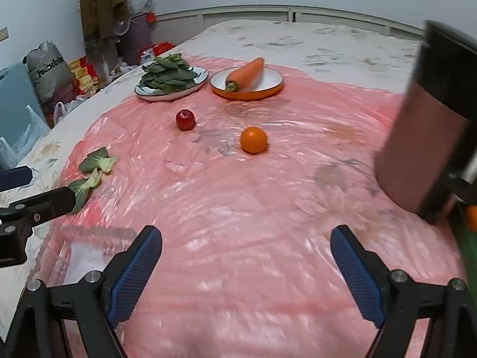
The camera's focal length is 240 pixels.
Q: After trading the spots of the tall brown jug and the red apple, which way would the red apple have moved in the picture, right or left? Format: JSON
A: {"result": "right"}
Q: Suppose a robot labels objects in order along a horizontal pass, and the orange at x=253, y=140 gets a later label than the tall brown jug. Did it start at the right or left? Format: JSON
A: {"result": "right"}
